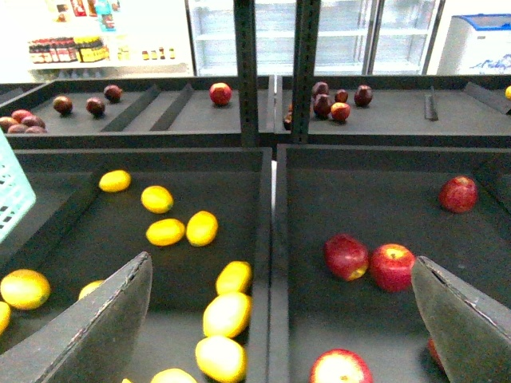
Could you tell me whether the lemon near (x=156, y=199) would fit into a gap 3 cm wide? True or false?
false
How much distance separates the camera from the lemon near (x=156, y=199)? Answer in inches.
The depth is 31.0 in.
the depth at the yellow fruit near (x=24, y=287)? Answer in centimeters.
The yellow fruit near (x=24, y=287) sits about 55.5 cm away.
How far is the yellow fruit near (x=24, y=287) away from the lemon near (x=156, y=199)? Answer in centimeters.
Roughly 32.3 cm in a straight line.
